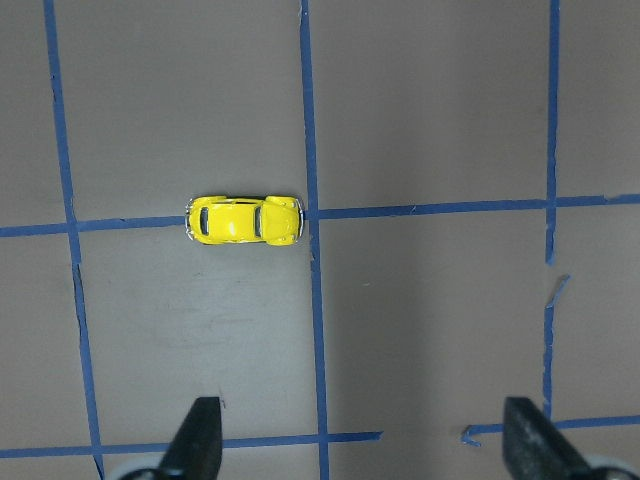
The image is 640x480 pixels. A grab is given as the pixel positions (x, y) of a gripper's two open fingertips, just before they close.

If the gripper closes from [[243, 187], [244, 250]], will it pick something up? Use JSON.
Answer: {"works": true}

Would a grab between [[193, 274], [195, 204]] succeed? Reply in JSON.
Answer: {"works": false, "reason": "finger_hits_object"}

